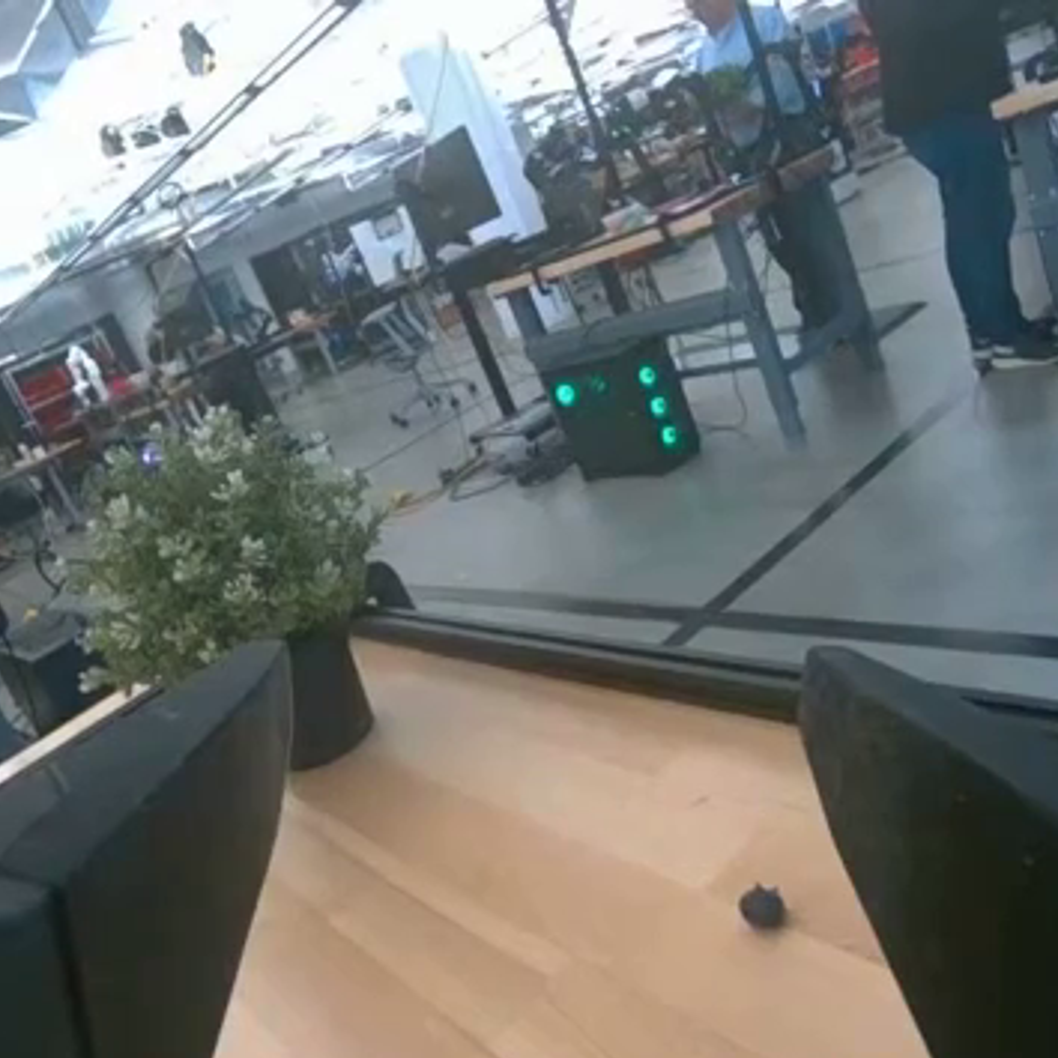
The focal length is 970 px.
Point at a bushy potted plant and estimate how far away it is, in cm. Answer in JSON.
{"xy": [219, 554], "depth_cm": 51.6}
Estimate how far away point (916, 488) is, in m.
2.61
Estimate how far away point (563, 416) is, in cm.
356.6
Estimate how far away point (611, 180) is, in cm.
325.8
